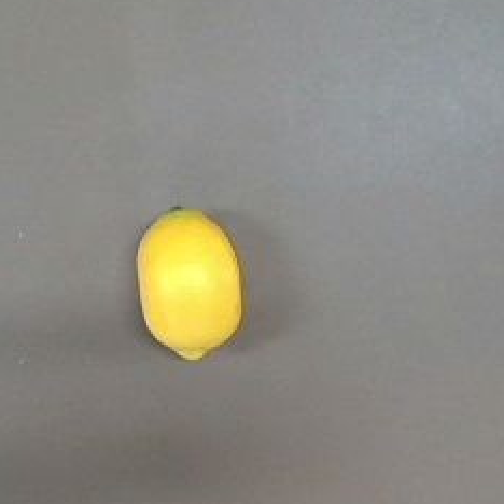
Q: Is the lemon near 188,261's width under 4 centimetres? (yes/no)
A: no
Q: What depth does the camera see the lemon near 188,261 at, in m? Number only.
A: 0.480
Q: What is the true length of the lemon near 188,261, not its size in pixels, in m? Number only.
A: 0.091
